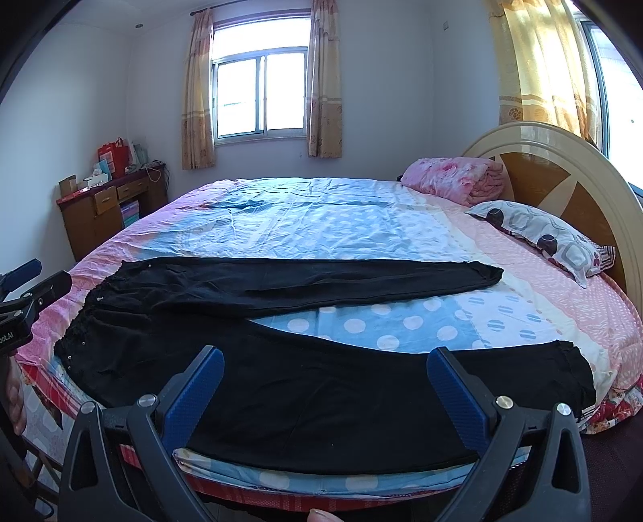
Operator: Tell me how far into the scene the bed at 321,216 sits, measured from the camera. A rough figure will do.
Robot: 31 inches
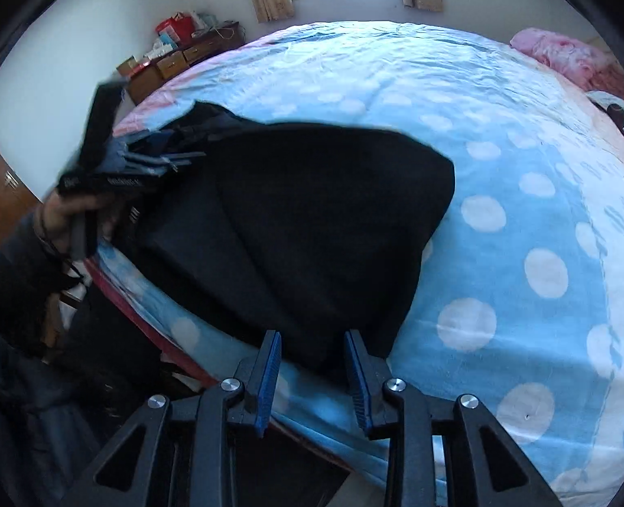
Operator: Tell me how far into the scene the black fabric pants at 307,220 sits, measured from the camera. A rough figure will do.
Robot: 6 inches
